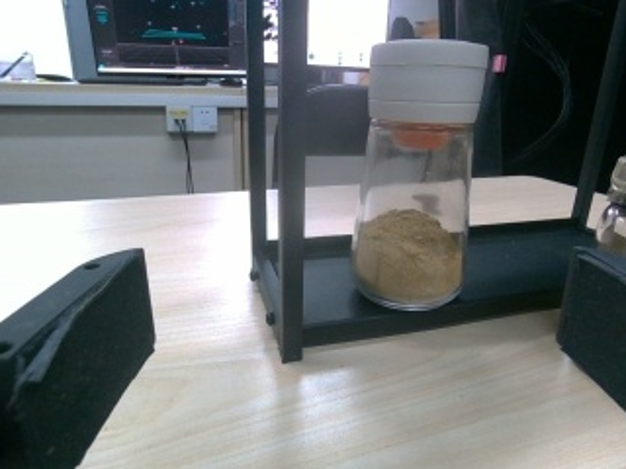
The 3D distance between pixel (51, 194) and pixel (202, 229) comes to 50.9 inches.
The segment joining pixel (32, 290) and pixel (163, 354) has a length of 5.5 inches.
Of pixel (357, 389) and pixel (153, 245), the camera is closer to pixel (357, 389).
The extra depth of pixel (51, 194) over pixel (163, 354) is 48.0 inches.
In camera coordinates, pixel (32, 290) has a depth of 12.1 inches.
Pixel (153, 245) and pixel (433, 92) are 11.1 inches apart.
